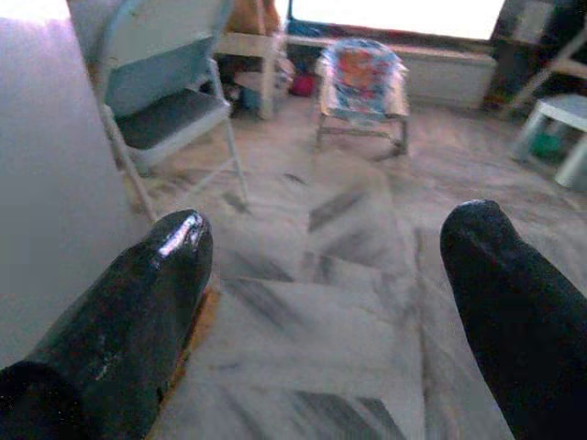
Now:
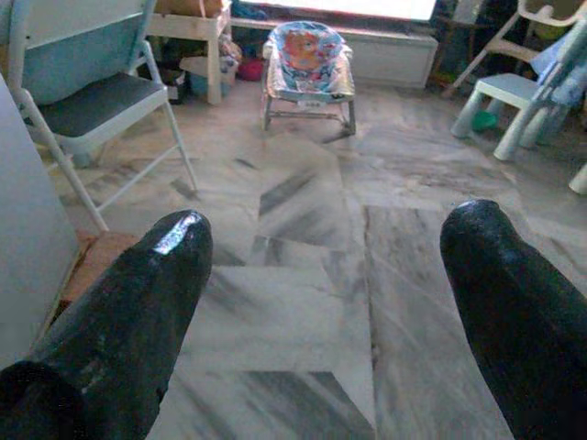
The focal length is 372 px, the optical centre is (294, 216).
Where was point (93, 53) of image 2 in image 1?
[165, 71]
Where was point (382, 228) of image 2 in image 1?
[434, 252]
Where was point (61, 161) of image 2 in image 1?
[131, 172]
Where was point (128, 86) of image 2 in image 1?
[193, 102]
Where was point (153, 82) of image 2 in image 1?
[216, 98]
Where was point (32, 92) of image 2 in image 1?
[112, 107]
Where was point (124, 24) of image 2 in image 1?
[196, 44]
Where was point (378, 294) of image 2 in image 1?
[430, 322]
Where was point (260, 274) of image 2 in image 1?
[308, 292]
